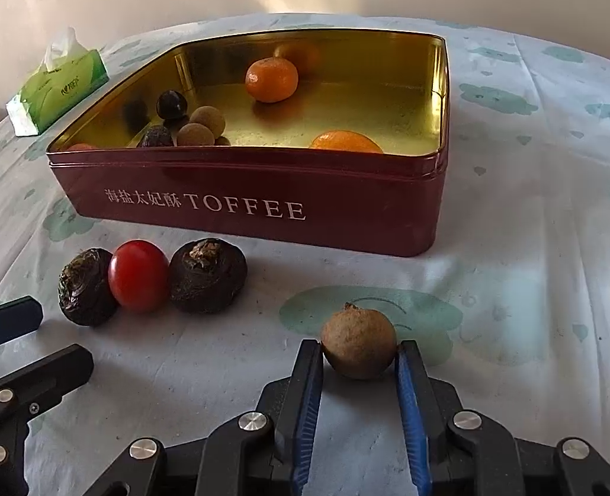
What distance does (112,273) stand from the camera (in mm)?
143

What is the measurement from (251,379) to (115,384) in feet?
0.20

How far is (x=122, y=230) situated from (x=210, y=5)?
27.20 inches

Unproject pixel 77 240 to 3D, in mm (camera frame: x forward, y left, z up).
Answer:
(200, 146, 6)

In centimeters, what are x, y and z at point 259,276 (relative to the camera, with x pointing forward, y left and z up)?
(16.0, 2.0, -1.2)

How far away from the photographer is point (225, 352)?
0.14 meters

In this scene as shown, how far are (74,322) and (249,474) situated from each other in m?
0.13

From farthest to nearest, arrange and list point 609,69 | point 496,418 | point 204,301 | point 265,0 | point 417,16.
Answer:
point 265,0
point 417,16
point 609,69
point 204,301
point 496,418

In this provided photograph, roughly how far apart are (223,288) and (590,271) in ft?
0.54

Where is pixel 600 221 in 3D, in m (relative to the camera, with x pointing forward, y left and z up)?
(0.149, -0.158, 0.016)

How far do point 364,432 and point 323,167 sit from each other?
0.311ft

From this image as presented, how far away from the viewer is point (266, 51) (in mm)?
277

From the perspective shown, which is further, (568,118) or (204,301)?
(568,118)

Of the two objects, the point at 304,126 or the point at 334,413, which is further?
the point at 304,126

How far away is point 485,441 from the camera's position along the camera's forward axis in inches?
2.42

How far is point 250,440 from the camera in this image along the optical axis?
0.231ft

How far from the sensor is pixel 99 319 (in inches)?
5.87

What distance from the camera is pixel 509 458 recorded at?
55 mm

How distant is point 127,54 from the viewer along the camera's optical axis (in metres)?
0.52

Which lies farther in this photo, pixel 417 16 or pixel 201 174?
pixel 417 16

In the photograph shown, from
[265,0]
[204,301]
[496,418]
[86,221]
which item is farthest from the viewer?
[265,0]

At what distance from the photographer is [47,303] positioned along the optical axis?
0.17 m
